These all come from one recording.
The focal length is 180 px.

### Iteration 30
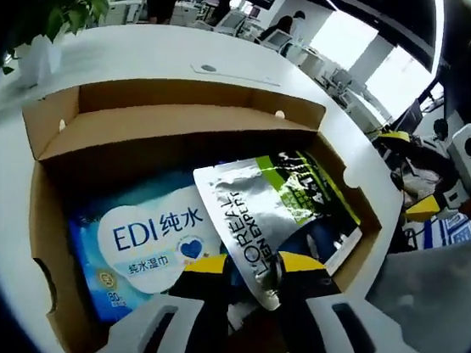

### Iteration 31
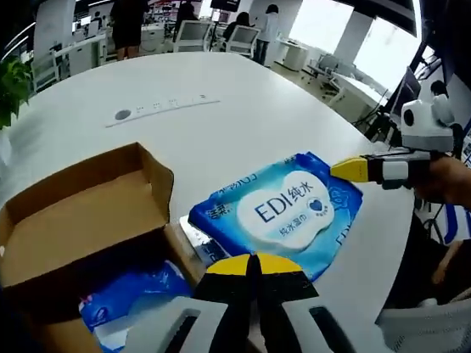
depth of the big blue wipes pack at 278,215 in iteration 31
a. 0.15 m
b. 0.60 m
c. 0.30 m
a. 0.15 m
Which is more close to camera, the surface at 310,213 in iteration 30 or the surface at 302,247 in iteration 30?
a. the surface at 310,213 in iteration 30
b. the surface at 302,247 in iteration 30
b. the surface at 302,247 in iteration 30
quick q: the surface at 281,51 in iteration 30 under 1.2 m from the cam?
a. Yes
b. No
b. No
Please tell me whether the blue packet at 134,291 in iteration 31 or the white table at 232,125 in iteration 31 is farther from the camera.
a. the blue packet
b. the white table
b. the white table
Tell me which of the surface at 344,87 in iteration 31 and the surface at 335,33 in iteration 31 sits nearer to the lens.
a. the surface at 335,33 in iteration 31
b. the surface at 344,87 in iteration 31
b. the surface at 344,87 in iteration 31
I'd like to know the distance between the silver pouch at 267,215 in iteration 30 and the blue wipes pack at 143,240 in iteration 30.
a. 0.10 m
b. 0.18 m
a. 0.10 m
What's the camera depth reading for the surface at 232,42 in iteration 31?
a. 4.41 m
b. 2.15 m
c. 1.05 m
b. 2.15 m
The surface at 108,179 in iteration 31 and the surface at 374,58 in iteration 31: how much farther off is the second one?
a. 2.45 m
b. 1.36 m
a. 2.45 m
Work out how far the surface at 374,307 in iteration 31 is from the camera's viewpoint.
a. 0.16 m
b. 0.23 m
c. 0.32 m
a. 0.16 m
